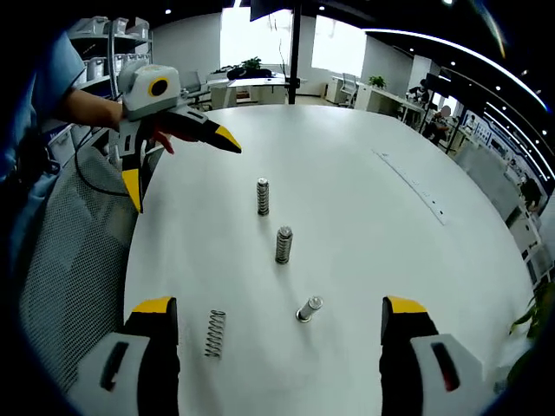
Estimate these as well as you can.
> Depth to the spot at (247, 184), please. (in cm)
31.2 centimetres
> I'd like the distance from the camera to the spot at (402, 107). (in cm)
260.5 centimetres
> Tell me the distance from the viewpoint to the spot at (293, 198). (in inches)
11.6 inches
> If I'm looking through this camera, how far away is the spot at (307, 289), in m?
0.194 metres
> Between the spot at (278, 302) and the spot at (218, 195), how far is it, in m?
0.195 metres
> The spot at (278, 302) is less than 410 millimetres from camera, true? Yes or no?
yes
